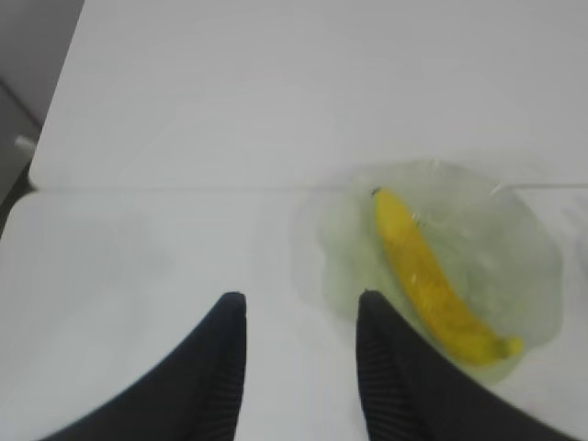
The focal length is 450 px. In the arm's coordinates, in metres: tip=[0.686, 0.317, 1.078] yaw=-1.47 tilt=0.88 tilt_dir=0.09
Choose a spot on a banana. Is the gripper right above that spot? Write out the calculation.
Banana: at (464, 335)
Where the gripper would land: (290, 418)
Gap right in the image: about 0.139 m
Gap up in the image: about 0.057 m
Image right, in the arm's axes = (cos(yaw), sin(yaw)) = (cos(-1.47), sin(-1.47)) = (0.101, -0.995)
Image up, in the arm's axes = (-sin(yaw), cos(yaw)) = (0.995, 0.101)
Move = gap right * image right + gap up * image up = 0.139 * (0.101, -0.995) + 0.057 * (0.995, 0.101) = (0.071, -0.133) m
Target = tip + move = (0.686, 0.317) + (0.071, -0.133) = (0.757, 0.184) m
Length of the move = sqrt(0.071^2 + (-0.133)^2) = 0.151 m
Lined up (within 0.02 m)? 0.151 >= 0.02, so no
